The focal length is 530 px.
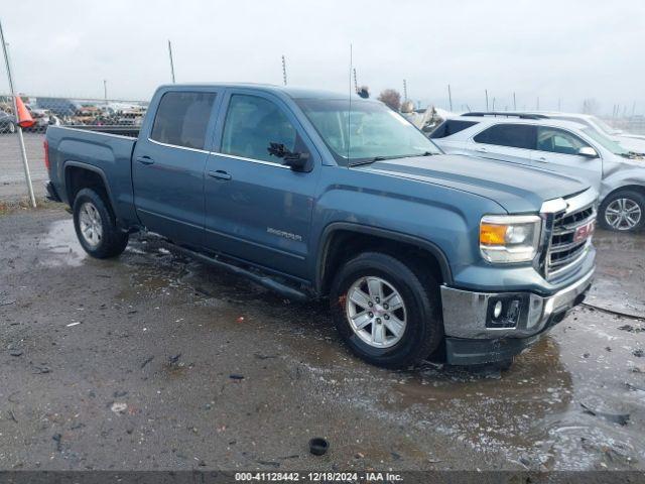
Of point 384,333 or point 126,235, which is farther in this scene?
point 126,235

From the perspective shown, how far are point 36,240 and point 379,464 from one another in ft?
20.0

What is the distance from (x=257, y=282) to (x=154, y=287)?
4.84 feet

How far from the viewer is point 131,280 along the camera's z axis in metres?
5.48

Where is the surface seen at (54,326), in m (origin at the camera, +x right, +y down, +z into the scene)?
(-2.19, 0.69, 4.36)

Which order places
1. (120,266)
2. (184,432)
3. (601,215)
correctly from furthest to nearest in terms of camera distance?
(601,215)
(120,266)
(184,432)

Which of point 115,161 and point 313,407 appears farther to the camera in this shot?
point 115,161

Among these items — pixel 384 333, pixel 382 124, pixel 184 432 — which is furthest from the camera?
pixel 382 124

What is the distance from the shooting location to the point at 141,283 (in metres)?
5.39

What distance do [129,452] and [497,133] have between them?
7928 mm

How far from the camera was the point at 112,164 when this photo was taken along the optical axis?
17.9 feet

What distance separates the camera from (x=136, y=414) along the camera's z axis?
3.13m

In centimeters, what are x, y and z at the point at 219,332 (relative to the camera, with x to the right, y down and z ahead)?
(-83, 73, 429)

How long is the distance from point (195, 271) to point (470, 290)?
349 cm

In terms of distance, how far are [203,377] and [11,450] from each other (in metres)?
1.15

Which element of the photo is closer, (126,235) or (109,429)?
(109,429)

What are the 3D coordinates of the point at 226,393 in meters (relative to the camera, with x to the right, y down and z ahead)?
(-0.61, 0.96, 3.38)

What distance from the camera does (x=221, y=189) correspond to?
14.5ft

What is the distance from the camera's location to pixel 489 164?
414 centimetres

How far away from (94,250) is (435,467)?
481 cm

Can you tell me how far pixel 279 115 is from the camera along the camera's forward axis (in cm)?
418

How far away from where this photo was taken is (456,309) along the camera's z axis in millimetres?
3221

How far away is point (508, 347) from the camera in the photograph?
11.0 feet
